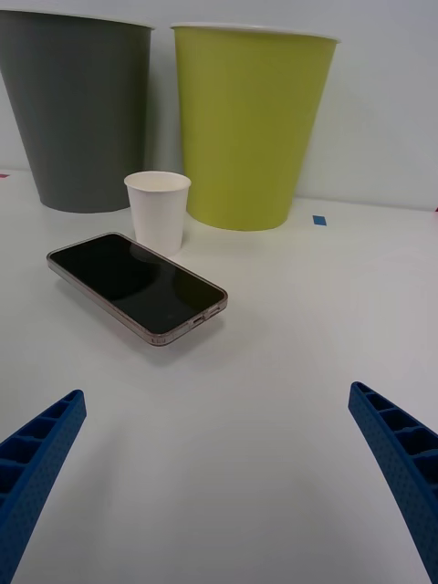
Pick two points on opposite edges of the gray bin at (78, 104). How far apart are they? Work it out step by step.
True span ≈ 22.9 cm
Opposite edges: (63, 210), (76, 17)
Span in pixels = sqrt((76 - 63)^2 + (210 - 17)^2) = 193 px
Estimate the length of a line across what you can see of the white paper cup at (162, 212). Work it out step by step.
True span ≈ 5.6 cm
Opposite edges: (132, 208), (183, 216)
Span in pixels = sqrt((183 - 132)^2 + (216 - 208)^2) = 52 px
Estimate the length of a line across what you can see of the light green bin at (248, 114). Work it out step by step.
True span ≈ 22.7 cm
Opposite edges: (241, 229), (256, 26)
Span in pixels = sqrt((256 - 241)^2 + (229 - 26)^2) = 204 px
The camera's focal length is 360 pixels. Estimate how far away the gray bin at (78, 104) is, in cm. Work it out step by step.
Depth = focal length * true span / span in pixels = 360 * 22.9 / 193 = 42.7 cm
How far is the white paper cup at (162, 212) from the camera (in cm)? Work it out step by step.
Depth = focal length * true span / span in pixels = 360 * 5.6 / 52 = 38.8 cm
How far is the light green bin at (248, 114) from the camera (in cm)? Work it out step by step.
Depth = focal length * true span / span in pixels = 360 * 22.7 / 204 = 40.1 cm
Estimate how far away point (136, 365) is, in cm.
27.1
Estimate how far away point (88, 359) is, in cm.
27.2
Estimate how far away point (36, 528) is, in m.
0.17
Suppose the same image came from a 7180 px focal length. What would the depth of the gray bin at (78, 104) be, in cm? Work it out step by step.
Depth = focal length * true span / span in pixels = 7180 * 22.9 / 193 = 851.9 cm
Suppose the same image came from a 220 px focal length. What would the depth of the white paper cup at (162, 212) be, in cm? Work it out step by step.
Depth = focal length * true span / span in pixels = 220 * 5.6 / 52 = 23.7 cm
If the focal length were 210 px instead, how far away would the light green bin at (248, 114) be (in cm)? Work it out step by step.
Depth = focal length * true span / span in pixels = 210 * 22.7 / 204 = 23.4 cm
